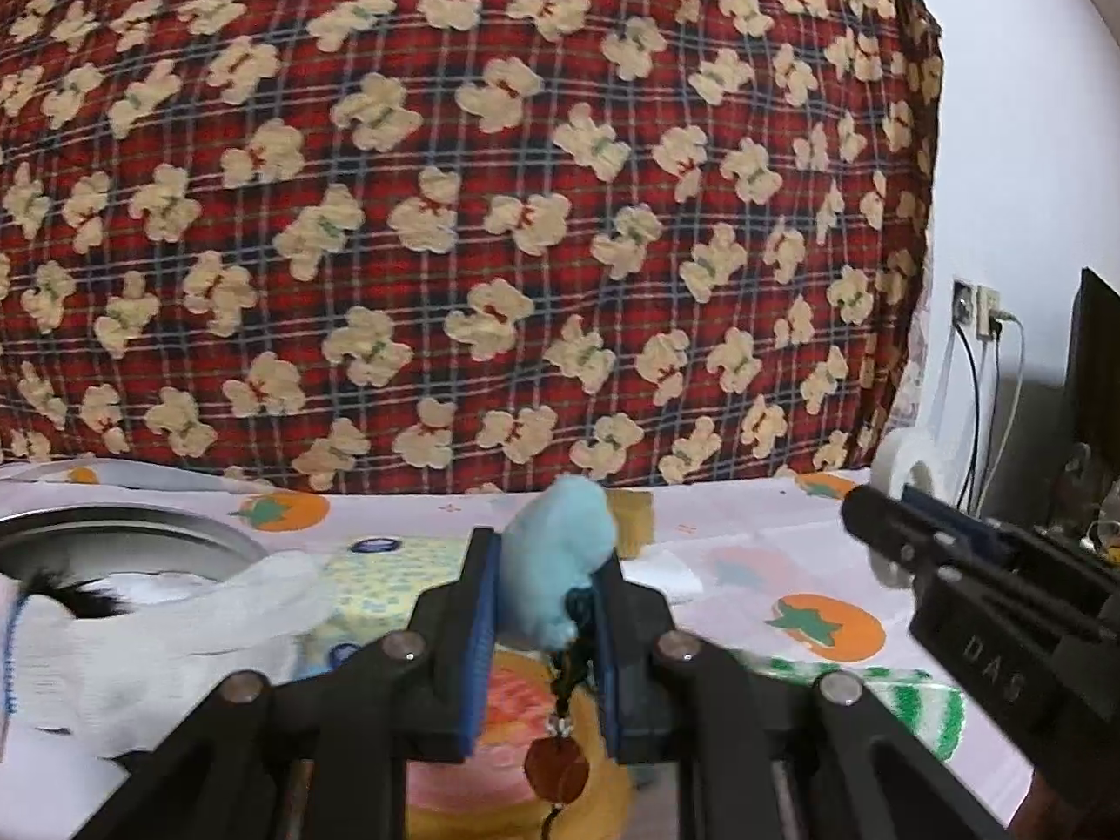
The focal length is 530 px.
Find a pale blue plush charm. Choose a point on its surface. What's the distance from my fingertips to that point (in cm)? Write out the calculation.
Where the fingertips would meet: pixel (540, 549), depth ≈ 13.1 cm
Pale blue plush charm: pixel (559, 540), depth ≈ 10.4 cm
Forward = object depth - fingertip depth = 10.4 - 13.1 = -2.7 cm
Right of the fingertips ≈ 0.4 cm
Down from the fingertips ≈ -0.9 cm
Total distance = √(forward² + right² + down²) = √((-2.7)² + 0.4² + (-0.9)²) = 2.9 cm
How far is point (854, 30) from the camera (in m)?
0.49
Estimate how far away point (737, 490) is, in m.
0.58
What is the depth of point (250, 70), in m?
0.35
